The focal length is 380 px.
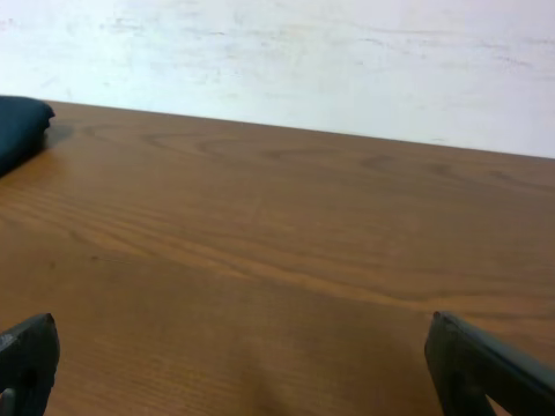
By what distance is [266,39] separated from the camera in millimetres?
554

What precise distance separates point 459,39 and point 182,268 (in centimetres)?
45.4

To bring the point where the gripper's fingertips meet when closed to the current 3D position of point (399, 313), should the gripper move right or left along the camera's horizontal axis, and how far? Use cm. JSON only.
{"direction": "right", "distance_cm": 10.8}

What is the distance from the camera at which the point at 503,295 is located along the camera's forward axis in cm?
34.2

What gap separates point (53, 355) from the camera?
0.295 ft

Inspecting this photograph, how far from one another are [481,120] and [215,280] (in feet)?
1.47

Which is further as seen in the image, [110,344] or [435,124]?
[435,124]

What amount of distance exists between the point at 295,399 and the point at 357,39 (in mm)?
467

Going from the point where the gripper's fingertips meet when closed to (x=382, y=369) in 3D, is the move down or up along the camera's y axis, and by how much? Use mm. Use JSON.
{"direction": "down", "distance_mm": 80}

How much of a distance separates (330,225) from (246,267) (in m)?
0.11

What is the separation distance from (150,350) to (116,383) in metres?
0.03

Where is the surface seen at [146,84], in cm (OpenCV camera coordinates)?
(-22.9, -21.5, 63.1)

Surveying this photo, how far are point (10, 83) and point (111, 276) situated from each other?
608 mm

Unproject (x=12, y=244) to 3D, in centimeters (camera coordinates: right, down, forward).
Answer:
(-26.8, 3.7, 35.2)

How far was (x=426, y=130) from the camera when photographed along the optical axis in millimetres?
579

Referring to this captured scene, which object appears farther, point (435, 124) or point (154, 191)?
point (435, 124)

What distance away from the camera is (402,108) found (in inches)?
22.38

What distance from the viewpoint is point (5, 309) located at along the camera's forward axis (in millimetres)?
288

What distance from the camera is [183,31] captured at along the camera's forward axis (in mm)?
569

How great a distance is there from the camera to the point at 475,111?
550 mm

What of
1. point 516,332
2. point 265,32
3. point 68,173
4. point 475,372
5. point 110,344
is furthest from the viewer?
point 265,32

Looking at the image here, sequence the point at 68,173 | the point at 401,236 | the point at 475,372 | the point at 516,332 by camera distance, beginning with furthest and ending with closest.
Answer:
the point at 68,173
the point at 401,236
the point at 516,332
the point at 475,372

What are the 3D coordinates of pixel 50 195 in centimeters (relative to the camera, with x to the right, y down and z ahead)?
(-27.5, -1.5, 42.6)

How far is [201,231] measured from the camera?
0.39 meters

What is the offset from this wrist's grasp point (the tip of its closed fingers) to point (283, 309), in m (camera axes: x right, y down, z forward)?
(0.014, 0.049, 0.217)

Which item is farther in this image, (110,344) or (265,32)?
(265,32)

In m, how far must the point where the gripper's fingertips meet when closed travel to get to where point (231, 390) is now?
0.18
